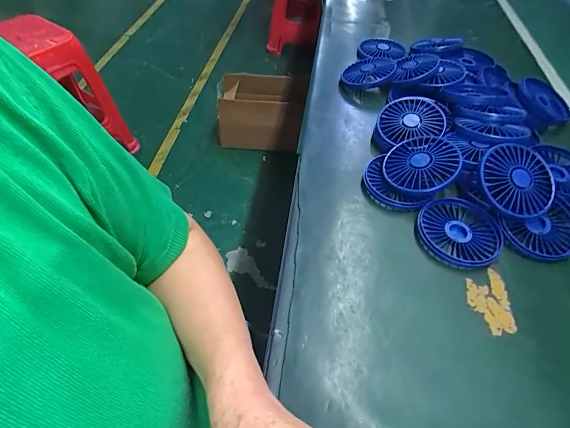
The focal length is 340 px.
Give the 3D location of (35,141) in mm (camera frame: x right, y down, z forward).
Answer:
(-129, -37, 176)

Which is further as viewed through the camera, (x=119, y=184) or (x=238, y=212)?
(x=238, y=212)

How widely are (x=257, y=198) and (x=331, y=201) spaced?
93.5 centimetres

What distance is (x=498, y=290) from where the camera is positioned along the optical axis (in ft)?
1.13

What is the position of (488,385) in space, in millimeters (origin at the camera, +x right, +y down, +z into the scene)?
(173, 145, 290)

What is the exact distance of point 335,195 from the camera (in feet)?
1.37

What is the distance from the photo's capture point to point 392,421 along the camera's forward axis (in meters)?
0.27

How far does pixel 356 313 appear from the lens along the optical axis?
32.6 centimetres

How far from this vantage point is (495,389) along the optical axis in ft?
0.94

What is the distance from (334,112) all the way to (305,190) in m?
0.17

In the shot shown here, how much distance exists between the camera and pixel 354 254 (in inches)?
14.37

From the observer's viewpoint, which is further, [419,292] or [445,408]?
[419,292]

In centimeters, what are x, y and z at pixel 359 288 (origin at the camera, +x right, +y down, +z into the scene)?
(7.4, 7.4, 34.3)

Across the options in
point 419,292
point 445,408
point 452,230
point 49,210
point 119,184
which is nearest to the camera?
point 49,210

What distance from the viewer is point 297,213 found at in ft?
1.32

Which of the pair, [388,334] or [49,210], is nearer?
[49,210]

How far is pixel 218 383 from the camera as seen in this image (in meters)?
0.21

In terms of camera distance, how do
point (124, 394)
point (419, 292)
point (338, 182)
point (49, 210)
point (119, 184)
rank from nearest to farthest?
point (49, 210) < point (124, 394) < point (119, 184) < point (419, 292) < point (338, 182)

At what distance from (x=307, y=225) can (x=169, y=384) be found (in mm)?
214

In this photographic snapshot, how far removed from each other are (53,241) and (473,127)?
1.495ft

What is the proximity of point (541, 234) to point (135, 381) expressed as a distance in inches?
16.51

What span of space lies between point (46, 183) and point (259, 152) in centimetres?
128.5

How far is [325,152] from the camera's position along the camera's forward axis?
46.4 centimetres
